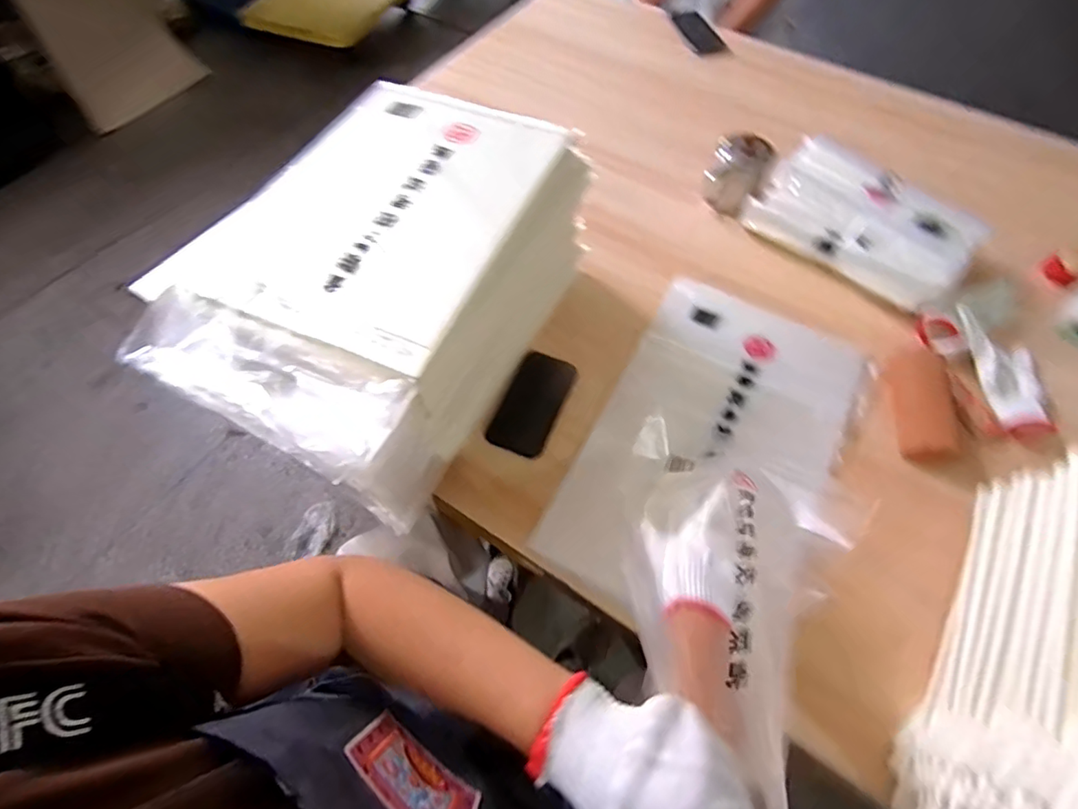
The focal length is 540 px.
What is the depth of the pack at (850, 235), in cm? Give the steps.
Endpoints: (768, 173), (964, 275)
Physical size ~ 33.4 cm
Size in pixels = sqrt((964 - 768)**2 + (275 - 173)**2) = 221 px
Distance = focal length * physical size / size in pixels = 540 * 33.4 / 221 = 81.6 cm
